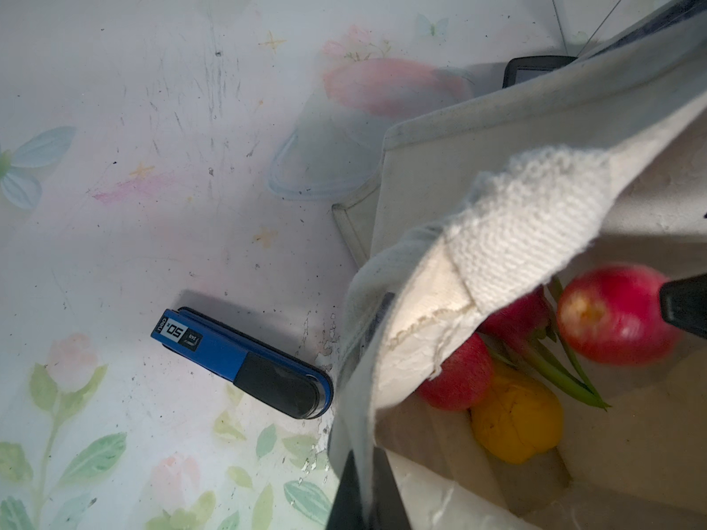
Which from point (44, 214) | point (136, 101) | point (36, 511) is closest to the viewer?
point (36, 511)

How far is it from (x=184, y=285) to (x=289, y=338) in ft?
0.347

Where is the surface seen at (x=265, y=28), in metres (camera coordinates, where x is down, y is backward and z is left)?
(-0.246, -0.354, 0.097)

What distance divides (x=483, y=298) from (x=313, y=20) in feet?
1.312

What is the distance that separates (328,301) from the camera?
0.919 ft

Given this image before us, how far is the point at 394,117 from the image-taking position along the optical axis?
0.335 metres

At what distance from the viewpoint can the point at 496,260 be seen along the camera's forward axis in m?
0.067

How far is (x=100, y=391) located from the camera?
25.6 centimetres

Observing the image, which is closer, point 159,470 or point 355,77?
point 159,470

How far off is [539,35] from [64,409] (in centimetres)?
62.3

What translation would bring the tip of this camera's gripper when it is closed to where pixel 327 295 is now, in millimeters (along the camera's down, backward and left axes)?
(-28, -191, 28)

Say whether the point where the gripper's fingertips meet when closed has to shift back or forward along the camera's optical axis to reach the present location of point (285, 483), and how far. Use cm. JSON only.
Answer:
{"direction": "forward", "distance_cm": 15.0}

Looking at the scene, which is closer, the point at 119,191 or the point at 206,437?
the point at 206,437

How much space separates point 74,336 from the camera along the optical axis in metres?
0.267

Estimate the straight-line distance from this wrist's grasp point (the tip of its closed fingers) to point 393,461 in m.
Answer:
0.022

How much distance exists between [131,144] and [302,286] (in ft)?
0.712

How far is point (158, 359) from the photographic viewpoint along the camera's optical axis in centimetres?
26.1

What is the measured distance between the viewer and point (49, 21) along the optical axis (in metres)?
0.347

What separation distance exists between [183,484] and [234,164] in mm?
270

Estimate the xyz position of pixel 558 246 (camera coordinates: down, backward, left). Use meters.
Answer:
(-0.003, -0.062, -0.044)

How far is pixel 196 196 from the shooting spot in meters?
0.300

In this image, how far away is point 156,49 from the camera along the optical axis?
34.0cm

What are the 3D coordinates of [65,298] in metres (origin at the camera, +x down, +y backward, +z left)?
(0.028, -0.275, 0.256)

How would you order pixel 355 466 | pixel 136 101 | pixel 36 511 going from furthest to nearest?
1. pixel 136 101
2. pixel 36 511
3. pixel 355 466

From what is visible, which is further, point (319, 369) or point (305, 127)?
point (305, 127)

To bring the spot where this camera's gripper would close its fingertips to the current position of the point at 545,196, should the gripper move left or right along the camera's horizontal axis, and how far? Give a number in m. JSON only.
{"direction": "right", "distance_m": 0.035}

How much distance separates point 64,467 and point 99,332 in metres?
0.101
